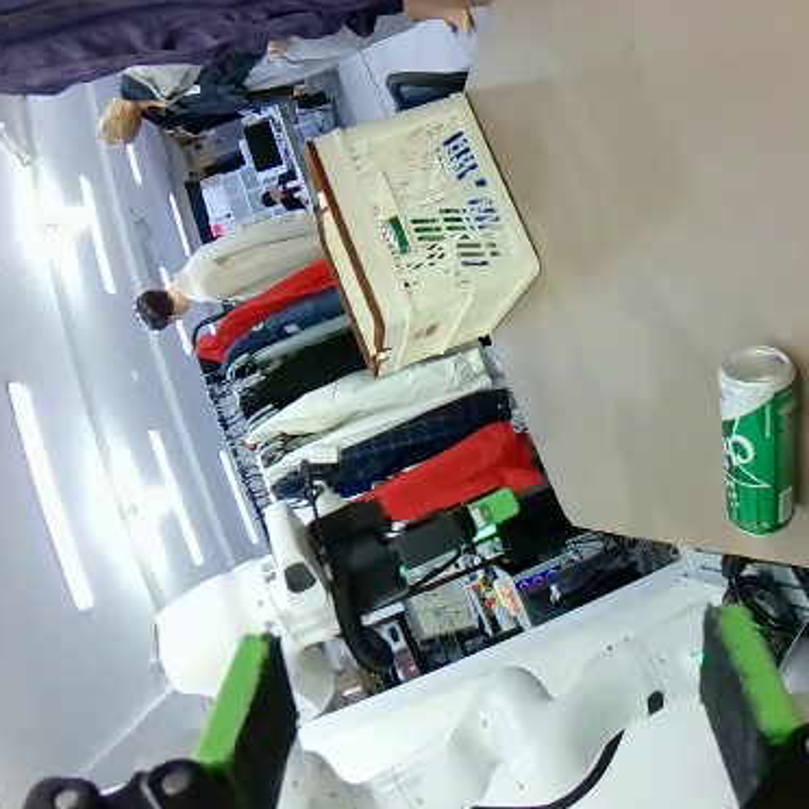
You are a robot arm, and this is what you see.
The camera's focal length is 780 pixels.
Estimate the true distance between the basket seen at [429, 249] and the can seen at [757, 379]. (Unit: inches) 18.7 in
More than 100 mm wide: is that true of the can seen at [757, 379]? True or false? false
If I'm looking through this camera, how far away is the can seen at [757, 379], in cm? 52.0 cm
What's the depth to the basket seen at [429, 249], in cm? 88.1 cm
